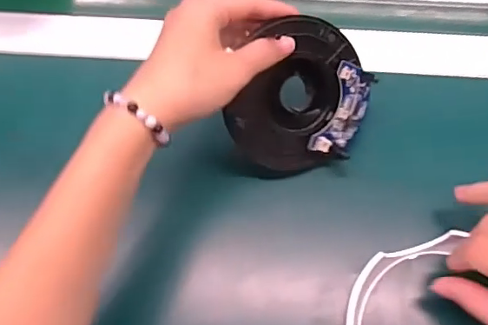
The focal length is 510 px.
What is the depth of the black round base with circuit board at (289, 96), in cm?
34.5
